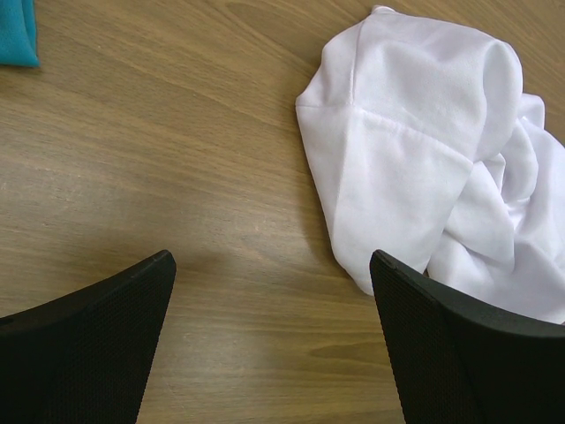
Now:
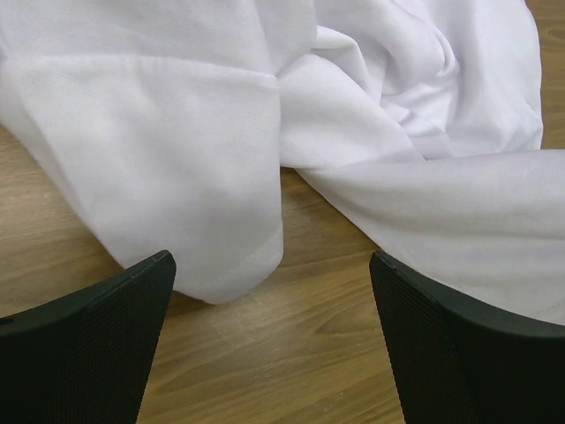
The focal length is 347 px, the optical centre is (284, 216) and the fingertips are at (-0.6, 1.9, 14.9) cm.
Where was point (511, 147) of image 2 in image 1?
[553, 264]
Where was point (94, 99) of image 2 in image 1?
[370, 140]
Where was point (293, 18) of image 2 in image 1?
[496, 140]
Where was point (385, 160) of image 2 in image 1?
[493, 242]
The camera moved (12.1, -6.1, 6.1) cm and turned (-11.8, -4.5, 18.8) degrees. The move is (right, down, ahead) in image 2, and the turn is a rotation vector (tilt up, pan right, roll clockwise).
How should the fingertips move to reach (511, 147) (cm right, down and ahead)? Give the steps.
Match in image 1: (553, 264)
Lens distortion: small
Corrected for the turn = (553, 264) rotated by (11.8, 4.5, -18.8) degrees = (594, 92)
Disparity in x = 594 − 511 = 83 px
Pixels from centre = 594 − 284 = 310 px
Depth = (focal length × move right − pixels from centre × move ahead) / disparity = (347 × 12.1 − 310 × 6.1) / 83 = (4198.7 − 1891) / 83 = 2307.7 / 83 = 27.8 cm
Right of the camera ≈ 18.4 cm
Down from the camera ≈ -5.6 cm
From the fingertips = (right, down, depth) − fingertips = (18.4, -5.6, 27.8) − (-0.6, 1.9, 14.9) = (19.0, -7.5, 12.9) cm
Between the fingers? no
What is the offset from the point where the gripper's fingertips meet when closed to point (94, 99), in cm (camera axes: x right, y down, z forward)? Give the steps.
Match in image 1: (370, 140)
Lens distortion: small
Corrected for the turn = (370, 140) rotated by (11.8, 4.5, -18.8) degrees = (362, 27)
Disparity in x = 362 − 94 = 268 px
Pixels from centre = 362 − 284 = 78 px
Depth = (focal length × move right − pixels from centre × move ahead) / disparity = (347 × 12.1 − 78 × 6.1) / 268 = (4198.7 − 475.8) / 268 = 3722.9 / 268 = 13.9 cm
Right of the camera = (x − centre x) × depth / focal length = (94 − 284) × 13.9 / 347 = -7.6 cm
Down from the camera = (y − centre y) × depth / focal length = (99 − 216) × 13.9 / 347 = -4.7 cm
From the fingertips = (right, down, depth) − fingertips = (-7.6, -4.7, 13.9) − (-0.6, 1.9, 14.9) = (-7.0, -6.6, -1.0) cm
Between the fingers? no
